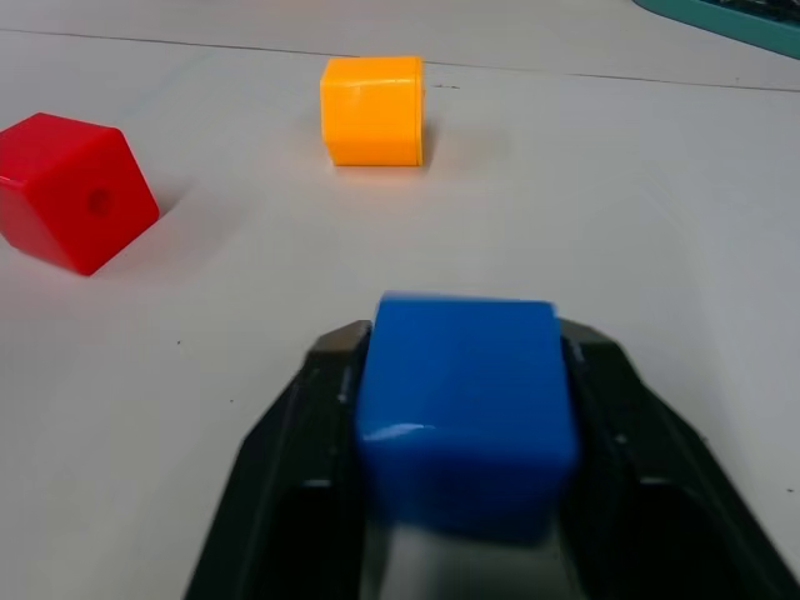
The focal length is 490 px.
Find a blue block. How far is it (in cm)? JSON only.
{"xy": [465, 428], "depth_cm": 6.3}
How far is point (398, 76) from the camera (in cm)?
14.9
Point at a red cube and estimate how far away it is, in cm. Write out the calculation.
Location: (76, 199)
Edges: (79, 121), (79, 271)
Size in the image = 271 - 121 = 150 px
True size: about 4.1 cm
Depth = focal length * true size / size in the image = 490 * 4.1 / 150 = 13.4 cm
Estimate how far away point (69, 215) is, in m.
0.126
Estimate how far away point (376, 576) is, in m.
0.077
